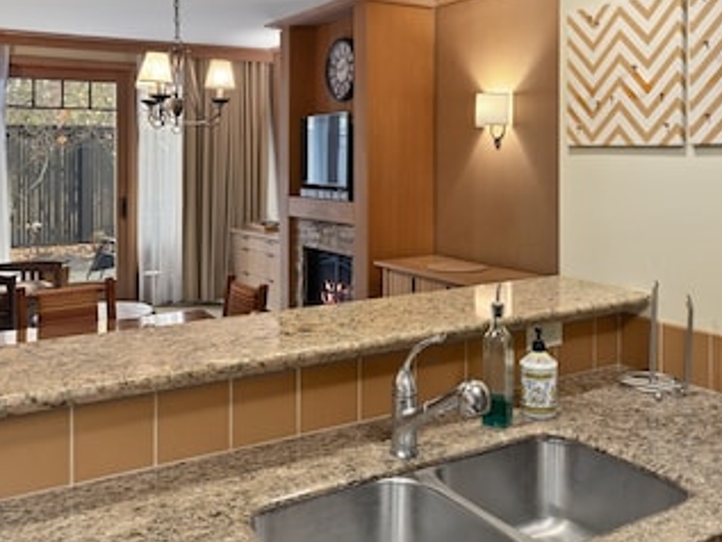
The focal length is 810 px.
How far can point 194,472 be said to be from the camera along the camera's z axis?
4.57 ft

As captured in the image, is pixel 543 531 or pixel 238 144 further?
pixel 238 144

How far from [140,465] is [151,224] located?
6727 millimetres

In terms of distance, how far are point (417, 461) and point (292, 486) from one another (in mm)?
250

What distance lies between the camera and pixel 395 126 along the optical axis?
5181mm

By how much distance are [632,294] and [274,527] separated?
115 centimetres

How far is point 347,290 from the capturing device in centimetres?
564

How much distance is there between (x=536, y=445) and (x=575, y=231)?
0.80 metres

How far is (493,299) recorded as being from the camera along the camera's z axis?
78.1 inches

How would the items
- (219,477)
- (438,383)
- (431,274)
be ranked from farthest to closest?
1. (431,274)
2. (438,383)
3. (219,477)

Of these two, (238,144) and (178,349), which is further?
(238,144)

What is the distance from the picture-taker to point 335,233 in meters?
5.65

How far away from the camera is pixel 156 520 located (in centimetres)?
122

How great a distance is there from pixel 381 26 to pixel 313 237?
1.64m

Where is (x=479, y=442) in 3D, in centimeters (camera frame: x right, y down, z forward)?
(23, 34, 157)

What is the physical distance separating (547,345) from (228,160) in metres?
6.55

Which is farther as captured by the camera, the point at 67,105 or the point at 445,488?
the point at 67,105

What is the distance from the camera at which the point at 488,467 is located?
5.18 feet

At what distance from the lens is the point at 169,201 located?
788 cm

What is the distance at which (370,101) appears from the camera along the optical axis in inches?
200

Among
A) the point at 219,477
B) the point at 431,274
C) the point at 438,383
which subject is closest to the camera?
the point at 219,477

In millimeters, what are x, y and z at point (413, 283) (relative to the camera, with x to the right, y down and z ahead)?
(316, 75, 4835)

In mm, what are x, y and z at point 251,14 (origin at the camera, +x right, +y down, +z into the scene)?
(-793, -1862, 5885)
